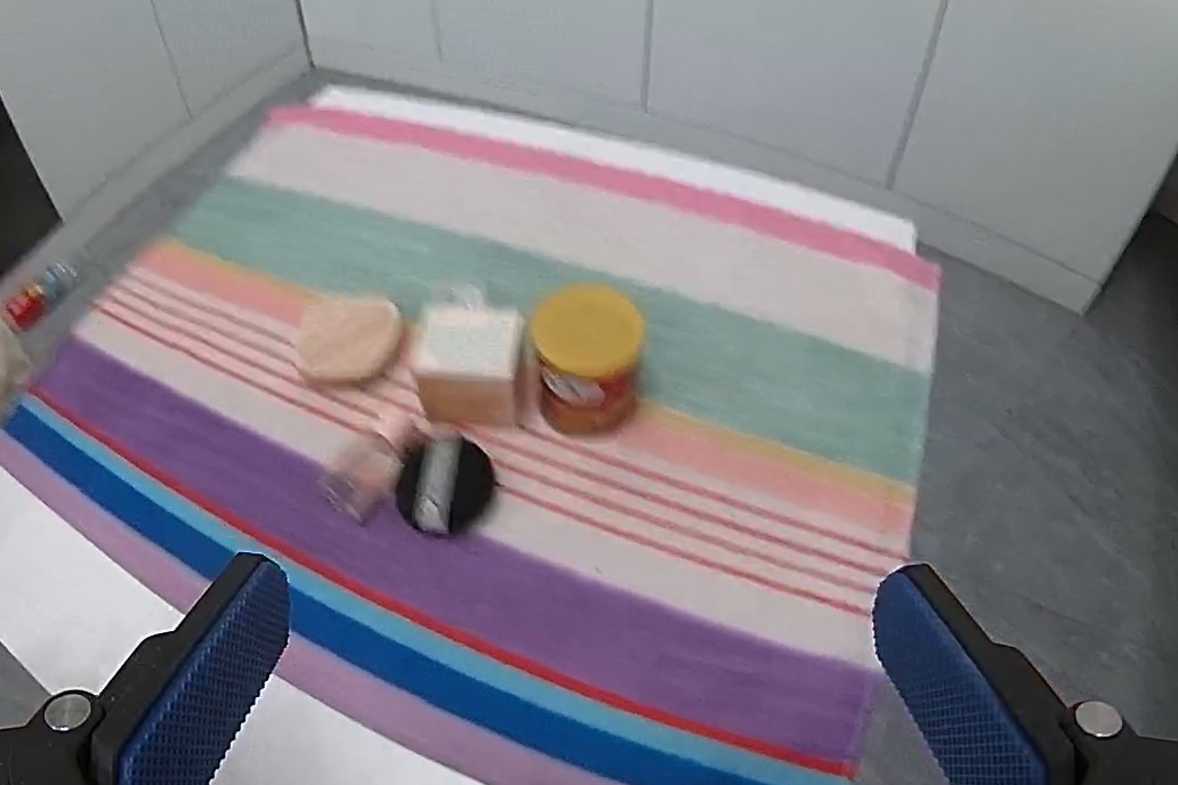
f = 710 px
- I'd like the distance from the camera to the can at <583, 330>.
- The depth is 0.350 m.
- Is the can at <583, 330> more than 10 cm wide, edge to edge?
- No.
